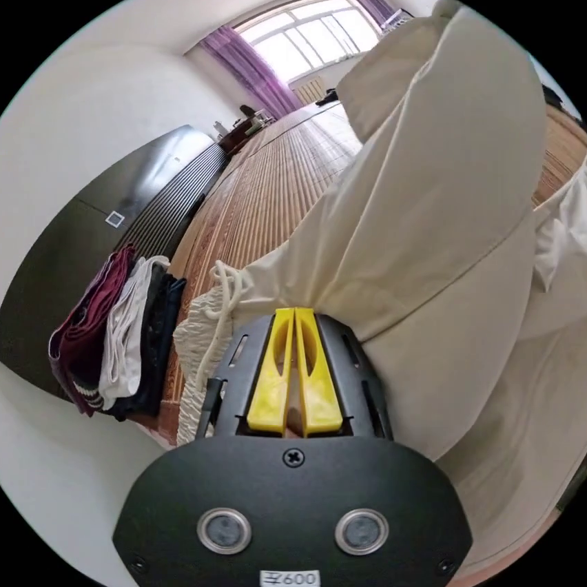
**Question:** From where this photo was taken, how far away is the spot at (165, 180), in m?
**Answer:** 1.201 m

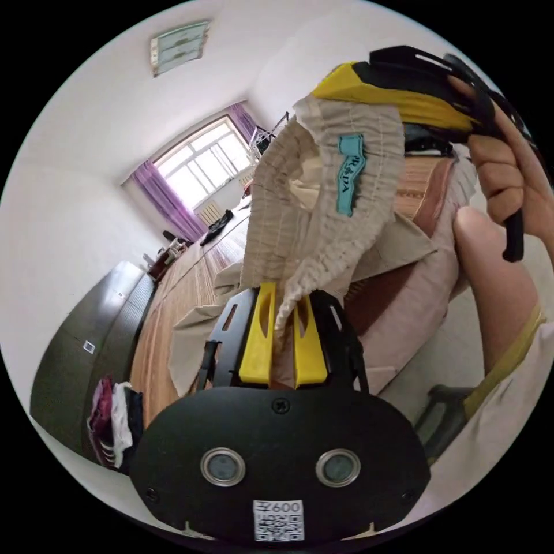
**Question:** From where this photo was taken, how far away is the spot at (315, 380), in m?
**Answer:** 0.061 m

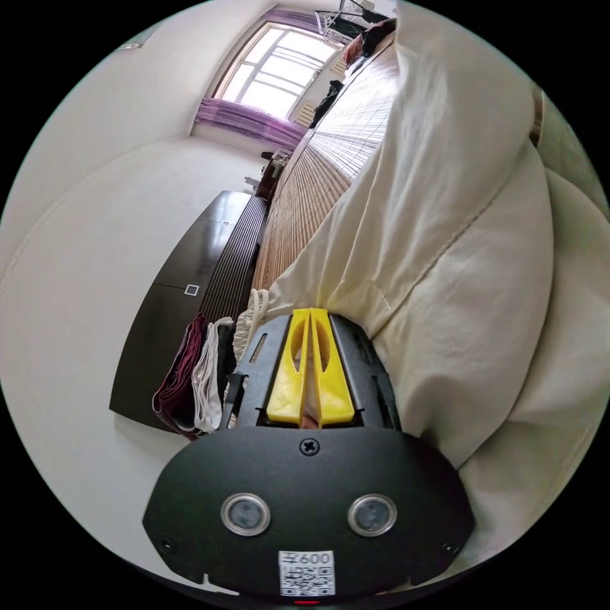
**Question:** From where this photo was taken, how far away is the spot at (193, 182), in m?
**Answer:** 1.928 m

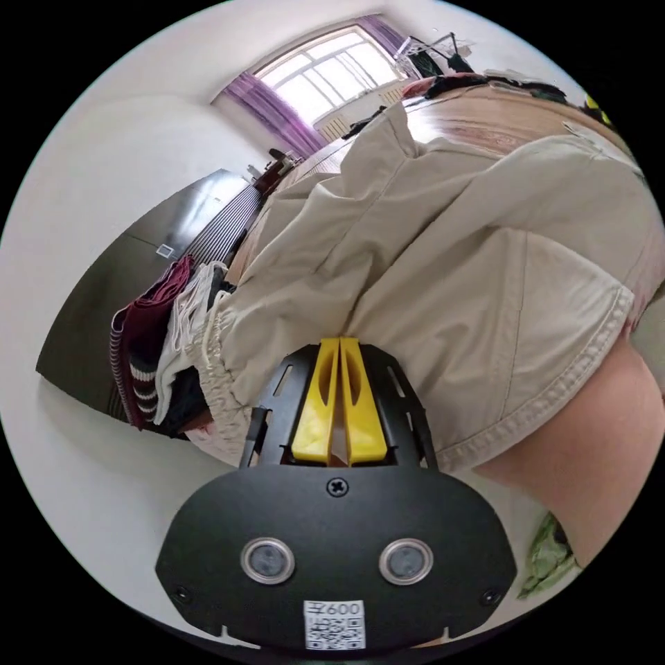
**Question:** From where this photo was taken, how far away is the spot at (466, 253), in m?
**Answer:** 0.152 m

